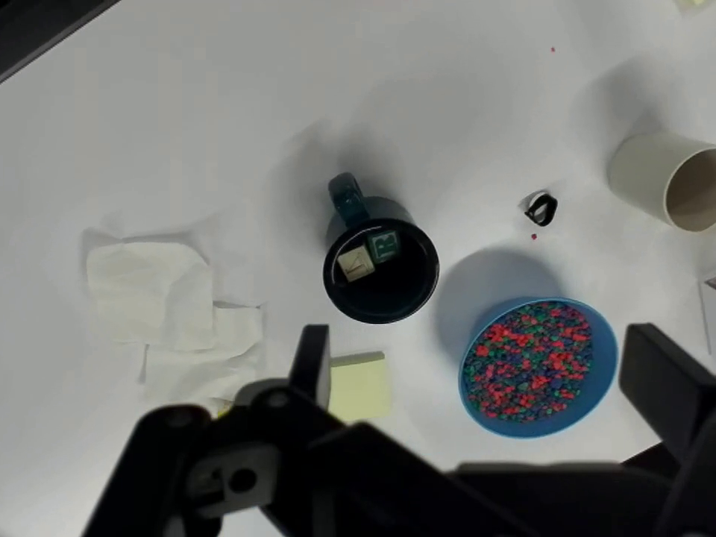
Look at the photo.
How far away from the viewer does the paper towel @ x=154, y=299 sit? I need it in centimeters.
about 58.0 centimeters

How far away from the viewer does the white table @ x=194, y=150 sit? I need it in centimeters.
about 52.4 centimeters

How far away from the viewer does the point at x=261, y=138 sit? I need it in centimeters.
about 52.4 centimeters

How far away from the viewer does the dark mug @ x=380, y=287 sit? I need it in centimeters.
about 52.3 centimeters

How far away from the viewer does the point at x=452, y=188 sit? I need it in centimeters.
about 55.9 centimeters

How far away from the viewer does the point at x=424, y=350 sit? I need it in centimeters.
about 63.4 centimeters

